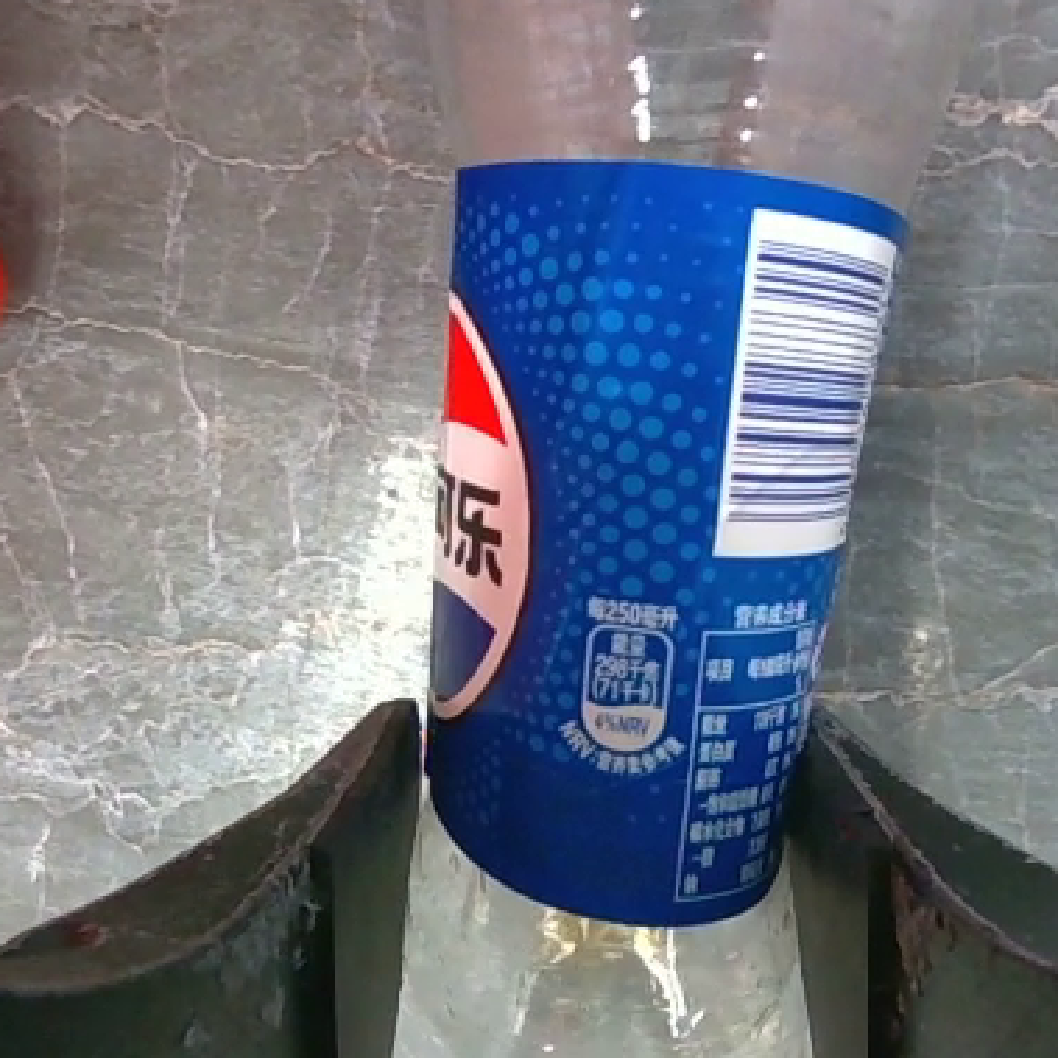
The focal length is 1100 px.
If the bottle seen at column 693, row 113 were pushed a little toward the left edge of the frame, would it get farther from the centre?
No
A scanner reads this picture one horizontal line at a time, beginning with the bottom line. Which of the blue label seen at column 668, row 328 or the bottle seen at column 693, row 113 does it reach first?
The blue label
